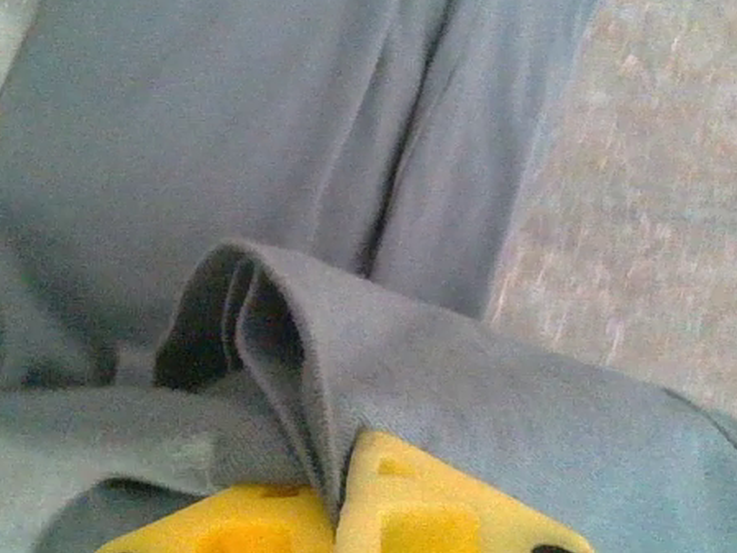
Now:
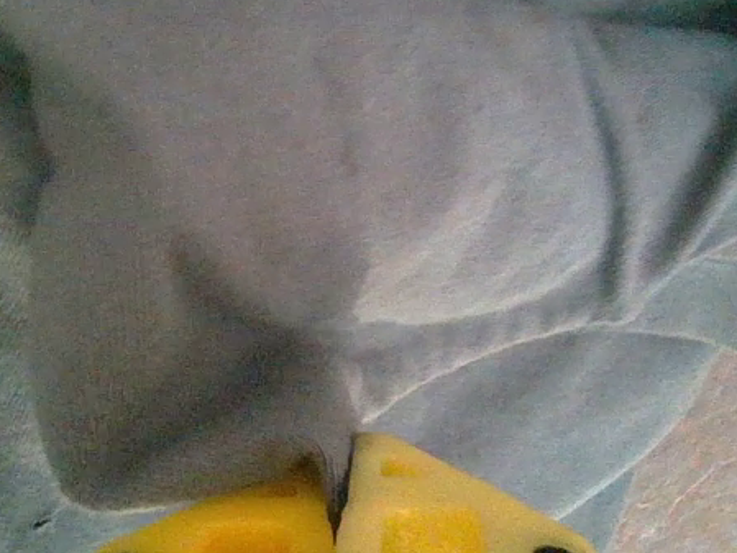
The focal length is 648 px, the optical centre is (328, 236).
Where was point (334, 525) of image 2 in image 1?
on the gripper
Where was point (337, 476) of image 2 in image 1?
on the gripper
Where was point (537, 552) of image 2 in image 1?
on the gripper
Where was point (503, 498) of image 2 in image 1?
on the gripper
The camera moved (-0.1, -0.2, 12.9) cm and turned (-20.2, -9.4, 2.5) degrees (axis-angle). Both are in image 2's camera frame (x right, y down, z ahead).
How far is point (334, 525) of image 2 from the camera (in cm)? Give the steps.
Same point in image 1: it moves with the camera, so can't triangulate
Estimated depth ≈ 7.0 cm
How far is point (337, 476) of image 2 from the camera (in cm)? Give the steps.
Same point in image 1: it moves with the camera, so can't triangulate
Estimated depth ≈ 8.1 cm
